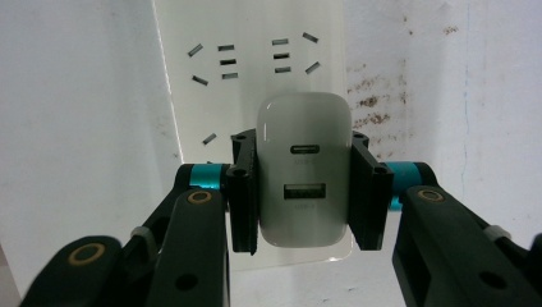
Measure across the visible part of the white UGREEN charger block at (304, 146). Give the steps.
Real size ≈ 5.5 cm
Opposite edges: (304, 92), (304, 246)
Size in the image = 246 - 92 = 154 px
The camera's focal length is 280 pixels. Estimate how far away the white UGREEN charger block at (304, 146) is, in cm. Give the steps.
Depth = focal length × real size / size in the image = 280 × 5.5 / 154 = 10.0 cm
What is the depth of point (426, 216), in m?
0.065
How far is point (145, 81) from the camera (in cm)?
15.7
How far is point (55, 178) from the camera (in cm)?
16.8
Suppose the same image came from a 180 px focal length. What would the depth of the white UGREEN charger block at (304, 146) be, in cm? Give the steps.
Depth = focal length × real size / size in the image = 180 × 5.5 / 154 = 6.4 cm
